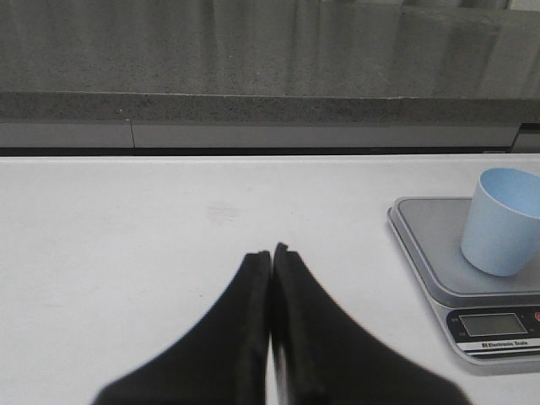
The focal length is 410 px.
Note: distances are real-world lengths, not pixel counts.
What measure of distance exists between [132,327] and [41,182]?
0.249 m

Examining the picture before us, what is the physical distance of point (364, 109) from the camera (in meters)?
0.563

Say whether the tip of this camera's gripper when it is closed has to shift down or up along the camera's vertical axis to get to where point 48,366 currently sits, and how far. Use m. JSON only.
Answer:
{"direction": "down", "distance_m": 0.105}

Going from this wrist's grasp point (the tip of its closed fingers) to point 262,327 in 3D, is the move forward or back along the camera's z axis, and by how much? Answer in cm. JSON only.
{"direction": "back", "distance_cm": 3.0}

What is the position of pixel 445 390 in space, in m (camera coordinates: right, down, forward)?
(0.022, 0.025, 0.052)

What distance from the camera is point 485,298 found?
1.239 ft

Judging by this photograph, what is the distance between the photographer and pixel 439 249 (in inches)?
16.41

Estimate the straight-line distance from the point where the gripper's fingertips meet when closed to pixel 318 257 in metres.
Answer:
0.331

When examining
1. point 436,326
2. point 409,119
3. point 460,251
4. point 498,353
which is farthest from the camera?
point 409,119

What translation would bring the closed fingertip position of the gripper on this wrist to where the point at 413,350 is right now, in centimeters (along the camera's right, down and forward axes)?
(12.3, 10.8, 24.4)

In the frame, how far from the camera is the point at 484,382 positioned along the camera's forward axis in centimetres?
34.2

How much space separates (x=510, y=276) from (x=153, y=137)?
1.448ft

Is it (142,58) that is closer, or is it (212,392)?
(212,392)

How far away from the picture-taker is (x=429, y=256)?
1.340 ft

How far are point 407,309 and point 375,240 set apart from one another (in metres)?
0.093

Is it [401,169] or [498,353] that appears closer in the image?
[498,353]

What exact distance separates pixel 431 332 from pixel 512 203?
14.3 cm

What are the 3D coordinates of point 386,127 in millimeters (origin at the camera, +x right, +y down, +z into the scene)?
(166, -82, 594)

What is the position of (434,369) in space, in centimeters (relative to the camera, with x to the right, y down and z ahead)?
(13.6, 15.2, 34.7)

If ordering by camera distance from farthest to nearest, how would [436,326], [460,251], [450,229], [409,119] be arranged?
[409,119], [450,229], [460,251], [436,326]

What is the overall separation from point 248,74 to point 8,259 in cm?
36.7

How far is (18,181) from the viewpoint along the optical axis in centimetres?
49.9

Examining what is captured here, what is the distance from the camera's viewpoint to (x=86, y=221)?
1.487 feet

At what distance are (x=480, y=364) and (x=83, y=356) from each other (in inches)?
12.50

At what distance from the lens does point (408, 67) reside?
664 mm

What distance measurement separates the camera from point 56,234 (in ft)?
1.421

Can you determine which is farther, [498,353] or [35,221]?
[35,221]
